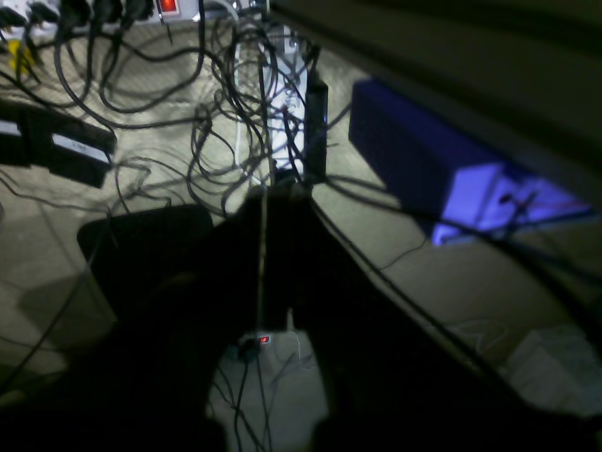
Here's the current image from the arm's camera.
Prompt: Tell me which of the blue box located at (433,170) and pixel (438,276) sits nearer to the lens.
Response: the blue box located at (433,170)

Prompt: Tell me which of pixel (117,186) and pixel (597,395) sits nearer to the lens.
Response: pixel (117,186)

Prompt: Tell me which of pixel (105,287) and pixel (522,318) sits nearer to the lens.
Response: pixel (105,287)

Prompt: Tell me which of pixel (530,322) and pixel (23,372) sits nearer to the lens.
Response: pixel (23,372)

Prompt: Find the distance between pixel (522,318) and the blue box located at (433,170). In centimetres, please.
Response: 150.5 centimeters

Prompt: What's the straight distance from pixel (117,186) over to pixel (530,322) in centimetres?
Response: 153.7 centimeters

